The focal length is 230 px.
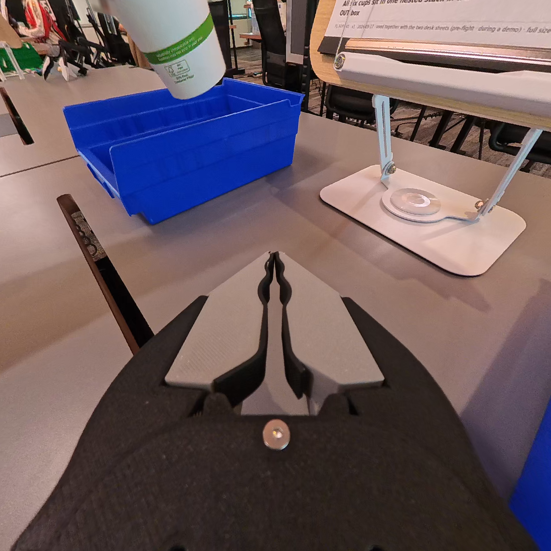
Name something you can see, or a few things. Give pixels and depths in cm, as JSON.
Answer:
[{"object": "white stand", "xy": [426, 226], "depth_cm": 28.9}, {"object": "blue bin", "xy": [190, 161], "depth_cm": 28.6}, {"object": "grey table", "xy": [342, 268], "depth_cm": 25.1}]

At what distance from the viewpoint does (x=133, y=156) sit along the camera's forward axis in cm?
24.3

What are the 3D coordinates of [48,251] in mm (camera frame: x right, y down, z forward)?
(-275, -29, 280)

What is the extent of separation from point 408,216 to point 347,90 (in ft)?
6.548

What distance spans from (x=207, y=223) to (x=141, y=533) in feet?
0.993

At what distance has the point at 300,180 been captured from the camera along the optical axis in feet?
1.253

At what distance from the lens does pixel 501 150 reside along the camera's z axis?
1.325 metres

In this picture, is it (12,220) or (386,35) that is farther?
(12,220)

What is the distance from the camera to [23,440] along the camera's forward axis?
0.154 meters

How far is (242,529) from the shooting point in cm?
3.8

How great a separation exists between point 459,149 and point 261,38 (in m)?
2.332

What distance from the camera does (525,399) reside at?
0.164 meters

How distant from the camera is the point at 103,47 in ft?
4.398

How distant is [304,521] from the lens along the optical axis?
3.9cm

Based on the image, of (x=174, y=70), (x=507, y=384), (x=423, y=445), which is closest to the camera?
(x=423, y=445)

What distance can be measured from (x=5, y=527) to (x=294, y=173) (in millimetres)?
454

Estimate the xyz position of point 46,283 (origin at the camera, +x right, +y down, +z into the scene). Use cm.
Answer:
(-24.4, 0.8, 24.7)

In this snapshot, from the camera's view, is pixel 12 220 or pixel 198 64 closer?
pixel 198 64
